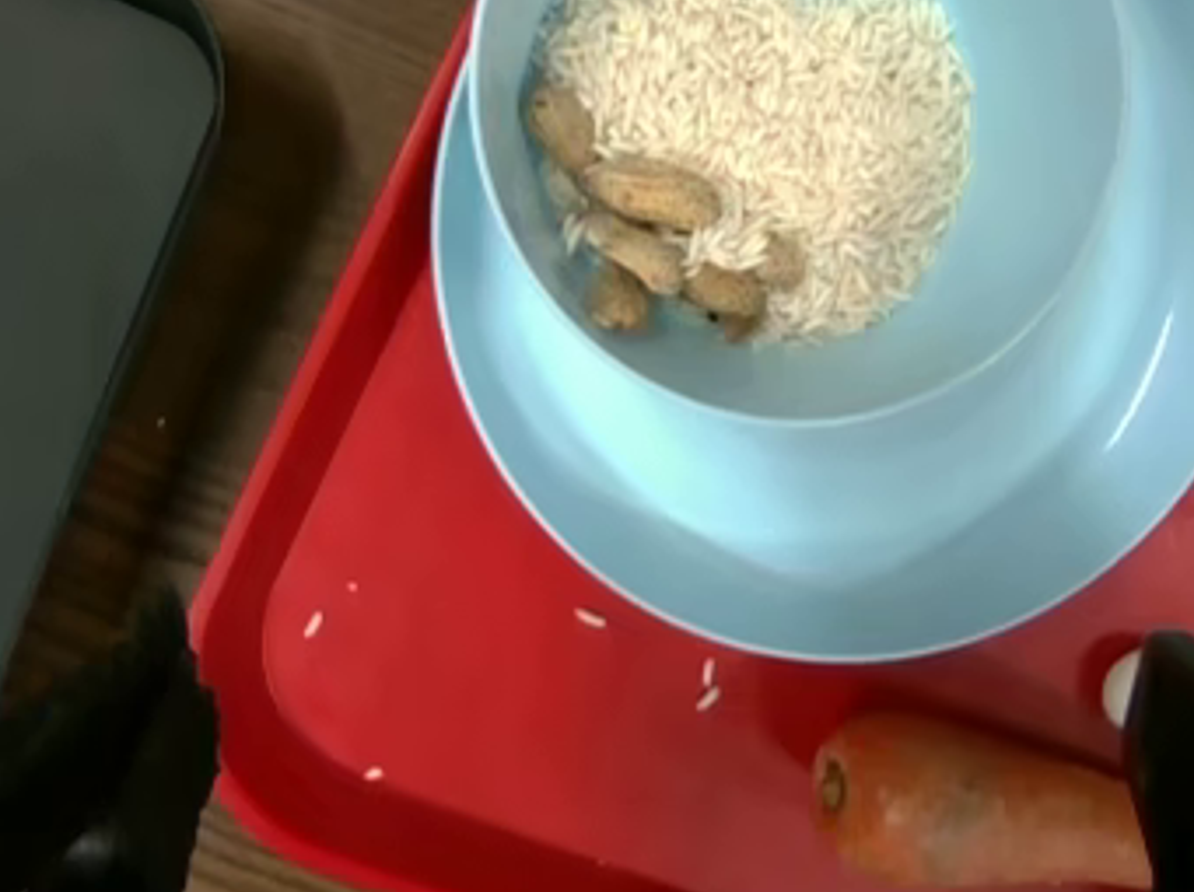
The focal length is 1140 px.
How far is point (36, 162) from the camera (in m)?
0.23
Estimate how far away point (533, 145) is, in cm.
22.1
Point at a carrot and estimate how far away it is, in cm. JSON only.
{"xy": [954, 809], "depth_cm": 23.9}
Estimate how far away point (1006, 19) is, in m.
0.23
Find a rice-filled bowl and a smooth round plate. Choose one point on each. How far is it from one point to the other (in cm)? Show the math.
Rice-filled bowl: at (796, 110), depth ≈ 23.3 cm
Smooth round plate: at (866, 543), depth ≈ 26.2 cm
Offset in the image plane ≈ 9.7 cm
Depth offset = 26.2 - 23.3 = 2.9 cm
Straight-line distance = √(offset in the image plane² + depth offset²) = √(9.7² + 2.9²) = 10.1 cm
